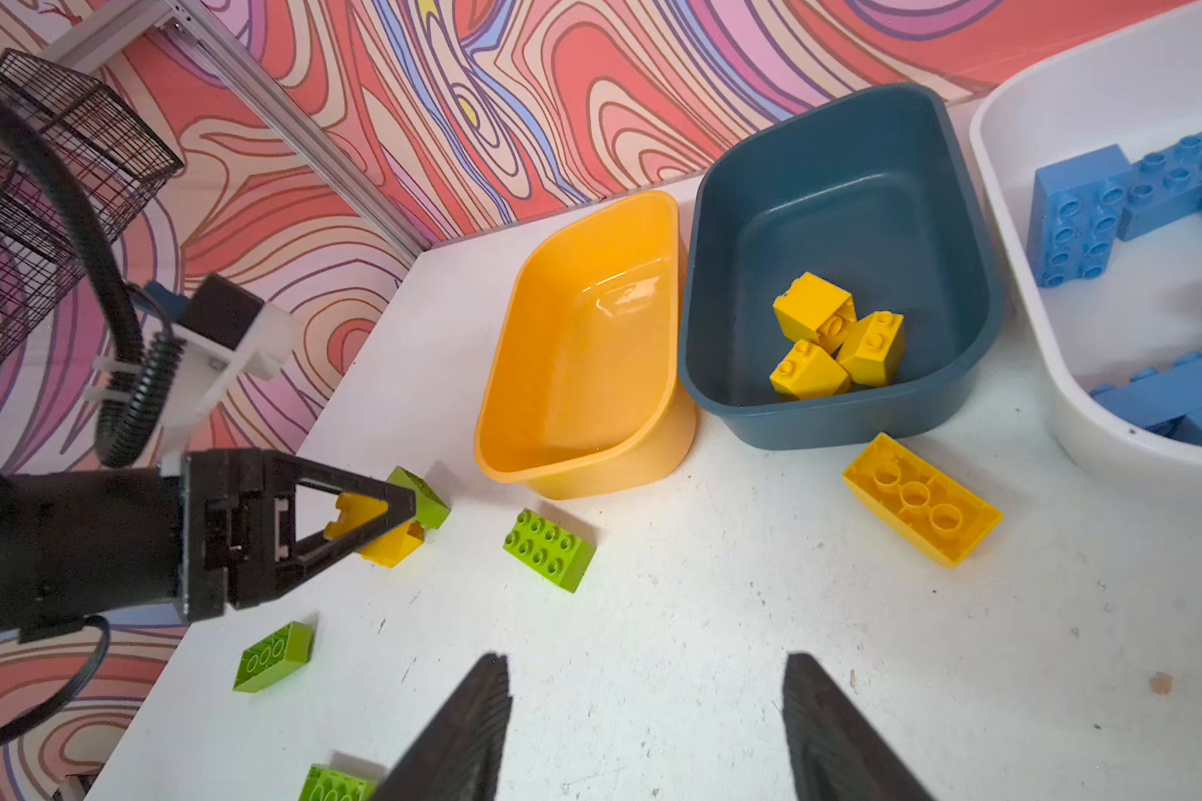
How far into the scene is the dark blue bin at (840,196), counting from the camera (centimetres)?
38.8 cm.
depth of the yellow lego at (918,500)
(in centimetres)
23.6 cm.
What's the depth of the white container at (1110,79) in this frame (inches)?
10.9 in.
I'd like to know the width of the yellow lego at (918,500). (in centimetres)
3.4 cm.
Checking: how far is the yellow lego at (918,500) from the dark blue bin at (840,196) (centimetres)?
25.3 cm.
